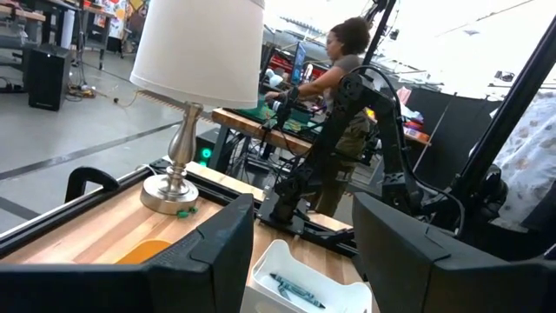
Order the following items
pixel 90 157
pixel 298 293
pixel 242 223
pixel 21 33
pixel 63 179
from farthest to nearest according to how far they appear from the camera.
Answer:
pixel 21 33 → pixel 90 157 → pixel 63 179 → pixel 298 293 → pixel 242 223

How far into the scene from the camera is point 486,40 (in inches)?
151.25

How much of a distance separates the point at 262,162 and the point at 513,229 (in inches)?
81.02

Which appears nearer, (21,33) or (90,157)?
(90,157)

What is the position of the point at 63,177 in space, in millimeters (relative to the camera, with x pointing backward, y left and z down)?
(-2043, 1584, 139)

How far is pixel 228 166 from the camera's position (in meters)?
2.357

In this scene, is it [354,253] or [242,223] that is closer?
[242,223]

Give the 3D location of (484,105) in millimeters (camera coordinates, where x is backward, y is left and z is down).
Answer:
(-3309, -2431, -632)

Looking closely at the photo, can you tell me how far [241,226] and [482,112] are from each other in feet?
13.331

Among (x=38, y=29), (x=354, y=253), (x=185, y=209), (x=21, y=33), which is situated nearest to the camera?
(x=185, y=209)

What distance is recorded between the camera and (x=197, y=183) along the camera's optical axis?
782 mm

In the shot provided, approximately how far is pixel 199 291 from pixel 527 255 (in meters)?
2.471

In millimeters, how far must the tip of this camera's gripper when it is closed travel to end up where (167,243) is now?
392

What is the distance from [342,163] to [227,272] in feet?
6.340

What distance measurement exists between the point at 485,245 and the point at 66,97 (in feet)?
15.199

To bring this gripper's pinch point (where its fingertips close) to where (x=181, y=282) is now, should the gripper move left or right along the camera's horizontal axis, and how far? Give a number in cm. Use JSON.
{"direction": "left", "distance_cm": 2.5}

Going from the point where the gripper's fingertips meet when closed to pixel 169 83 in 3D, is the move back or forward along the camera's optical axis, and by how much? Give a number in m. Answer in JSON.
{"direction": "forward", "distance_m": 0.365}

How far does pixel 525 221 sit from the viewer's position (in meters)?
1.858

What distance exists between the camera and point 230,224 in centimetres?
7.7

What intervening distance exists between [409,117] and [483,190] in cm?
206.0

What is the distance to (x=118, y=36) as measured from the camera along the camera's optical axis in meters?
5.546

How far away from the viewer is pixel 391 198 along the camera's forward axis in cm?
54.8

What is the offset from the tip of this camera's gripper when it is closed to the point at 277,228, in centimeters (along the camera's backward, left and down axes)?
(-60.8, 1.6, 15.8)

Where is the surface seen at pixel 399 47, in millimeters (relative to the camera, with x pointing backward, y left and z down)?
(-4791, -2047, -1909)

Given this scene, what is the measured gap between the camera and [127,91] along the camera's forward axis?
4.530 meters

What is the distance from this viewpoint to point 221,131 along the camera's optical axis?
1967 mm

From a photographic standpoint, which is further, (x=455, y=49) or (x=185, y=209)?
(x=455, y=49)
